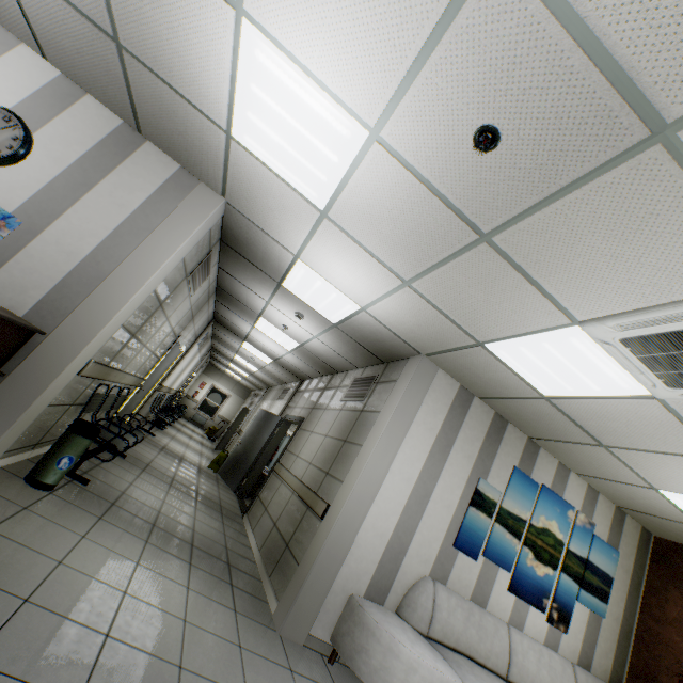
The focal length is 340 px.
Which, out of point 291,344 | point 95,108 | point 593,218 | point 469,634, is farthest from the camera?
point 291,344

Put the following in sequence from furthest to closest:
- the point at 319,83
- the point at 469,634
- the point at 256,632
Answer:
the point at 469,634 → the point at 256,632 → the point at 319,83

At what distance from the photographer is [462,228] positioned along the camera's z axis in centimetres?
239

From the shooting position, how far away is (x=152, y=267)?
11.1 feet

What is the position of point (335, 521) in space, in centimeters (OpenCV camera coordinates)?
(-6, 192, 364)

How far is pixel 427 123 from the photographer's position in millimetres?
1913

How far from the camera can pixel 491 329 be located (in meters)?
3.18

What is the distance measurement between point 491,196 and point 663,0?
978mm

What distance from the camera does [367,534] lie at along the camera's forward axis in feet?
12.4

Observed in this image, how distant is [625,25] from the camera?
1246mm

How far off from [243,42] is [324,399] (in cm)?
564

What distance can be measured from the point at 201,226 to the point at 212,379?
710 inches

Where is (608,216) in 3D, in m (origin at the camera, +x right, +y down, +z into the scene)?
(1.42, -0.67, 1.82)

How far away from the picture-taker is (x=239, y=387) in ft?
67.9

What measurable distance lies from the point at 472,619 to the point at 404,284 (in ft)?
12.5

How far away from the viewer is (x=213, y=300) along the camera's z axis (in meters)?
7.48

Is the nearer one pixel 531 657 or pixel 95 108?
pixel 95 108

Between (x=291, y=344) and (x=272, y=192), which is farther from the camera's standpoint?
(x=291, y=344)

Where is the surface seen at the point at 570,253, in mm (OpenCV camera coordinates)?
(1419, -546, 2117)

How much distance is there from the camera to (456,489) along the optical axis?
14.0 feet

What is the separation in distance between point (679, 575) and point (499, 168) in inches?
262

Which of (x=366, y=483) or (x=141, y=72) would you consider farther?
(x=366, y=483)

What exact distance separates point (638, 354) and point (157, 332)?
5466mm
